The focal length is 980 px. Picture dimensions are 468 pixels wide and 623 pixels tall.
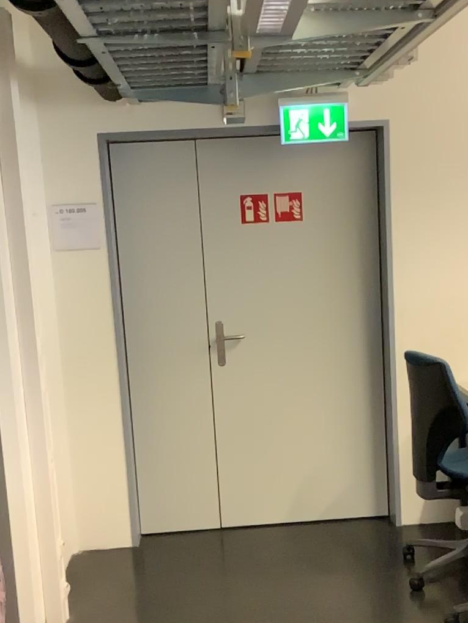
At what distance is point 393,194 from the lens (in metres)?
4.74

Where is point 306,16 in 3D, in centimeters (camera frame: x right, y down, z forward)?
(19, -75, 253)

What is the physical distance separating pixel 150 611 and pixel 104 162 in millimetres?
2137

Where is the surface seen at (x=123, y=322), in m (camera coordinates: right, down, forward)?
(-0.55, 0.06, 4.89)

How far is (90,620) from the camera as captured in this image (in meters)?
3.91

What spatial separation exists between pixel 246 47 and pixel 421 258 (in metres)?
2.07

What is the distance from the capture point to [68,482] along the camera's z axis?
456cm

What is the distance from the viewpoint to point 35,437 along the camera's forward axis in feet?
12.7

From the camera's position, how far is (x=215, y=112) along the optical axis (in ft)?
15.1

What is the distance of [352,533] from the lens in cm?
485

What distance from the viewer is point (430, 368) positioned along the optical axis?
13.2 feet

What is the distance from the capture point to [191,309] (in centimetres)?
496

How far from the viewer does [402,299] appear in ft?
15.7

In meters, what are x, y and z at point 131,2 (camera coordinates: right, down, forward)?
(-0.24, -0.72, 2.36)
